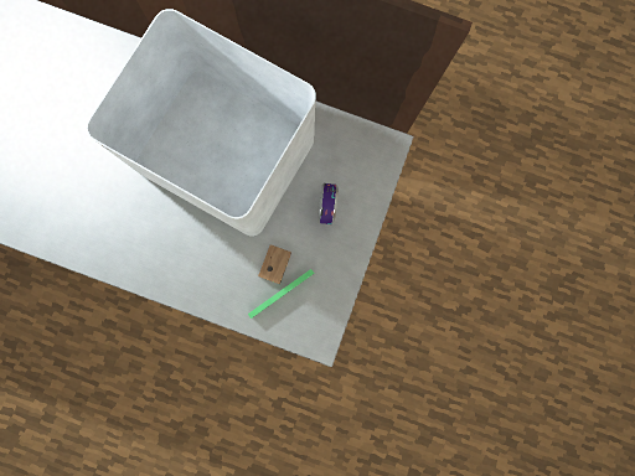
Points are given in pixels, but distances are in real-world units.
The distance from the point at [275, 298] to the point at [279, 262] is 7.6 centimetres.
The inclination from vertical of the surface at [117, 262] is 90 degrees.
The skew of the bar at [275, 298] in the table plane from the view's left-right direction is 36 degrees.
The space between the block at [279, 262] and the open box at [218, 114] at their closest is 3.6 centimetres.
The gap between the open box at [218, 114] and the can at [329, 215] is 6.6 centimetres.
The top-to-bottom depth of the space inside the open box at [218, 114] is 23.9 centimetres.
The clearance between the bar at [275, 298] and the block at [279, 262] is 1.2 centimetres.
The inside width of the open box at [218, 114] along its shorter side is 26.6 centimetres.
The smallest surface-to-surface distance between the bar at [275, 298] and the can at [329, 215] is 9.7 centimetres.
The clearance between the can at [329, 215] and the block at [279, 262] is 8.5 centimetres.
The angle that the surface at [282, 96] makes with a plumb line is 0 degrees.
